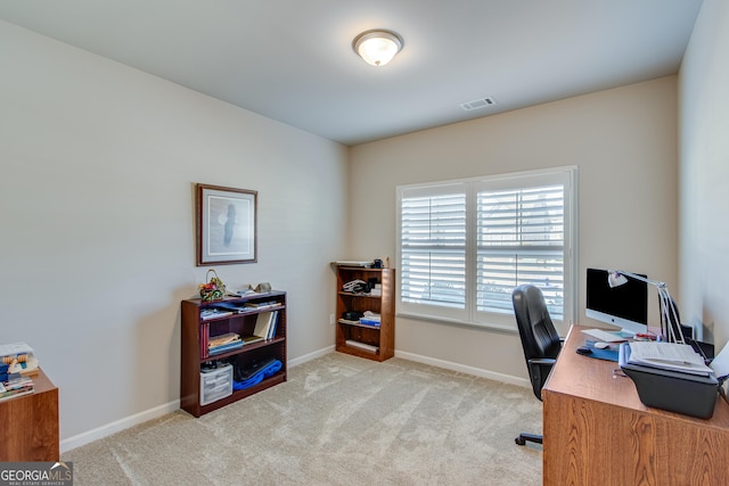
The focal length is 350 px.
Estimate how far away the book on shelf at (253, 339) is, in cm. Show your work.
Edges: (242, 341), (262, 338)
Real size ≈ 18.9 cm
Apparent size = √((262 - 242)² + (341 - 338)²) = 20 px
Distance from the camera = focal length · real size / apparent size = 350 · 18.9 / 20 = 330.7 cm
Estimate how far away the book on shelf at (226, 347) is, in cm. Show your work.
Edges: (208, 351), (243, 343)
Real size ≈ 30.5 cm
Apparent size = √((243 - 208)² + (351 - 343)²) = 36 px
Distance from the camera = focal length · real size / apparent size = 350 · 30.5 / 36 = 296.5 cm
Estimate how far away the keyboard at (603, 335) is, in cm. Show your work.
Edges: (583, 330), (625, 340)
Real size ≈ 27.7 cm
Apparent size = √((625 - 583)² + (340 - 330)²) = 43 px
Distance from the camera = focal length · real size / apparent size = 350 · 27.7 / 43 = 225.5 cm
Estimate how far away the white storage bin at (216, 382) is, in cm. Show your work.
Edges: (206, 367), (206, 405)
Real size ≈ 30.5 cm
Apparent size = 405 - 367 = 38 px
Distance from the camera = focal length · real size / apparent size = 350 · 30.5 / 38 = 280.9 cm
